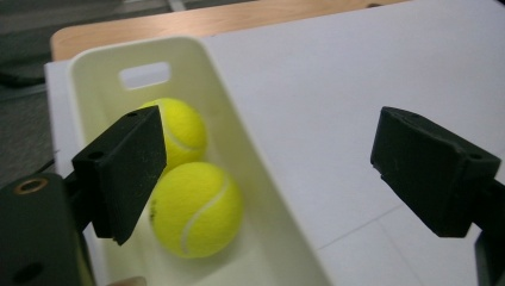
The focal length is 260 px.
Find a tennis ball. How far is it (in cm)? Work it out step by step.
Location: (197, 207)
Endpoints: (196, 162), (196, 256)
Apparent size = 256 - 162 = 94 px
True size ≈ 6.5 cm
Distance from the camera = focal length · true size / apparent size = 260 · 6.5 / 94 = 18.0 cm
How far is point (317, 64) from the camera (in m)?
0.355
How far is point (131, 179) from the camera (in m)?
0.077
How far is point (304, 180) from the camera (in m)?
0.255
